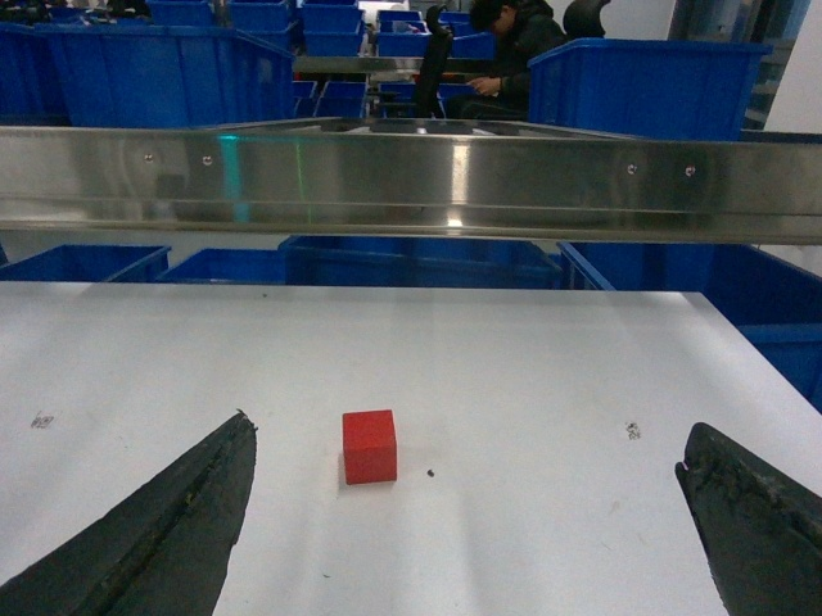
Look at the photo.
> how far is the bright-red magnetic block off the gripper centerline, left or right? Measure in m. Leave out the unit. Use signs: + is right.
-0.048
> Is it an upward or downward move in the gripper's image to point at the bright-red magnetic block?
down
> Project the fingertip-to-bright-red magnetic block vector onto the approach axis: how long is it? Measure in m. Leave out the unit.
0.179
